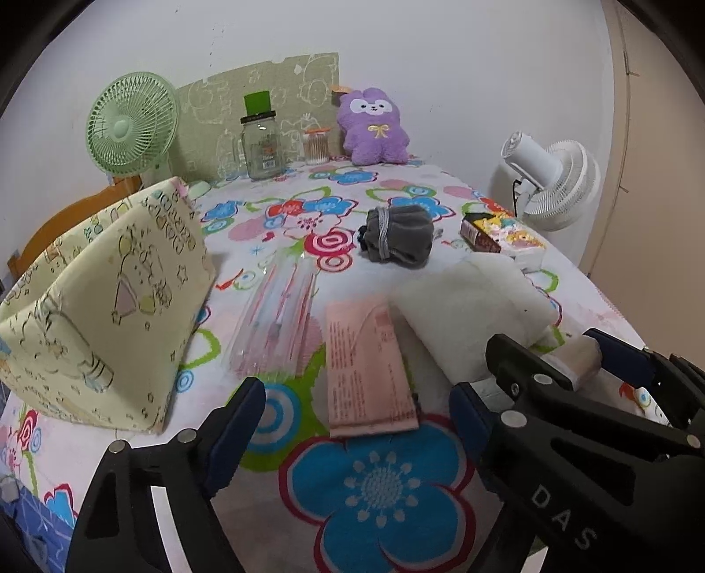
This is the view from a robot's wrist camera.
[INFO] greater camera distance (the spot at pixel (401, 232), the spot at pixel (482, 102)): the spot at pixel (482, 102)
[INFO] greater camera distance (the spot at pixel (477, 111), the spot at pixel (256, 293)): the spot at pixel (477, 111)
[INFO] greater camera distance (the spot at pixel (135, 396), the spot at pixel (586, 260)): the spot at pixel (586, 260)
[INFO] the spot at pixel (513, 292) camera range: 13.8 centimeters
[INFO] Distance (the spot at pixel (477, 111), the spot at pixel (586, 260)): 84.4 centimeters
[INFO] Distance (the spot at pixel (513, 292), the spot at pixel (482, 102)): 72.9 centimeters
